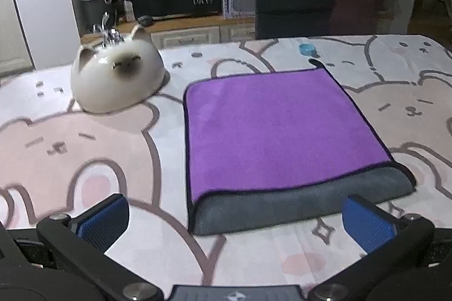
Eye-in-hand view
Teleop here, how wide is the cat-shaped ceramic bowl at pixel [117, 76] so I can set the jaws (centimeters)? Just the number.
11.4

How far is the towel at pixel [280, 135] from the bear-print cloth at pixel [63, 161] (centimeters)? Just the number.
34.0

Estimate the camera's range to the cat-shaped ceramic bowl at pixel [117, 76]. Report lengths in centimeters. Just the number.
51.6

